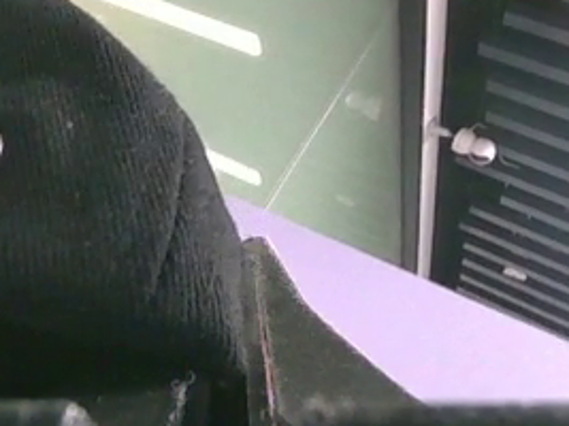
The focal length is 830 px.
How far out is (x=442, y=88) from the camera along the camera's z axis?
2316 mm

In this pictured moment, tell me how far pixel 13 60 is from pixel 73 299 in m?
0.042

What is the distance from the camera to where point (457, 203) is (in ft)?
9.268

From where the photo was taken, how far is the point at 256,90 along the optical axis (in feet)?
4.588

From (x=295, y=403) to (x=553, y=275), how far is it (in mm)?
2996

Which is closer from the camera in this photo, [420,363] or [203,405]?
[203,405]

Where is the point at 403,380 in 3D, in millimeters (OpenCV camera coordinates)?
(107, 150, 763)

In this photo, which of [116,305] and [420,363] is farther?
[420,363]

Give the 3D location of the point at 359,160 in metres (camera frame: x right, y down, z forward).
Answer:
(0.185, -0.133, 2.086)

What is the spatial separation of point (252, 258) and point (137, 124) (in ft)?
0.108

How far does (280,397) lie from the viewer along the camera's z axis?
8.2 cm

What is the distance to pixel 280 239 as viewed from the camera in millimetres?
868

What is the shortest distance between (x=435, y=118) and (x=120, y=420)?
92.63 inches

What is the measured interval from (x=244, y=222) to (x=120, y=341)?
0.793 meters

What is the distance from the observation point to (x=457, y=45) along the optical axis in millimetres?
2159

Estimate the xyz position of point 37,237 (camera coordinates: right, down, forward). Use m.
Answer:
(-0.029, 0.003, 0.096)

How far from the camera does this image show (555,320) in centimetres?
307.0

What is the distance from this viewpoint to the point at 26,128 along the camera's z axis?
107 millimetres

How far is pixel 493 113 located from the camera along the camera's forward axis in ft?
7.754
